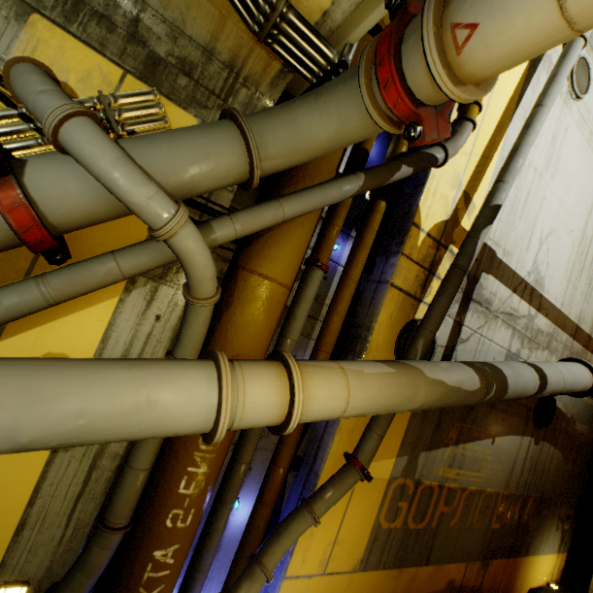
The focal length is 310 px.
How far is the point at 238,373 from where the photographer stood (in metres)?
2.18

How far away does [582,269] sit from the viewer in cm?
720

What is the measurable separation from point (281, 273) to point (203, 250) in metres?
1.04

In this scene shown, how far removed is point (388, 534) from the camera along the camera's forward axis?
487cm

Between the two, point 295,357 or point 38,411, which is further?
point 295,357

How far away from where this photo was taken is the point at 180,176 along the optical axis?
2.24 meters

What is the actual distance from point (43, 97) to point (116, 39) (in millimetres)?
1223

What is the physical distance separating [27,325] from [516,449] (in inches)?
332

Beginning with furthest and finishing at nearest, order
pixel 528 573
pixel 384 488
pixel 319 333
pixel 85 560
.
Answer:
1. pixel 528 573
2. pixel 384 488
3. pixel 319 333
4. pixel 85 560

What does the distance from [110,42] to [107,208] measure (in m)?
1.58

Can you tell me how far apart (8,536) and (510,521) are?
8.60m

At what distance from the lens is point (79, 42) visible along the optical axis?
2.43 metres

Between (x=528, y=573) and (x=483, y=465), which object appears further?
(x=528, y=573)

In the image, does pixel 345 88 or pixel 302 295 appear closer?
pixel 345 88

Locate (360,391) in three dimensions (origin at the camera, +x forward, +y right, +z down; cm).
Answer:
(263, 54, 80)

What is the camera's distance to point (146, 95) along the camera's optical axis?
2.62m

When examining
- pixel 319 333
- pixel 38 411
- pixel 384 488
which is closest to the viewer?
pixel 38 411

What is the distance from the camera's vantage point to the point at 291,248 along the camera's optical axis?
10.6ft

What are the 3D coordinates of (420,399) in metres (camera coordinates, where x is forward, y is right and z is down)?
(3.00, 1.19, 0.99)

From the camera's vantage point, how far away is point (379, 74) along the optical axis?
6.27ft

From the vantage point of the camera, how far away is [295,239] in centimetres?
325

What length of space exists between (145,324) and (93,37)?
2.40 metres

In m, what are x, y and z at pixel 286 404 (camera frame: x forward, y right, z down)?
(2.28, -0.07, 0.79)
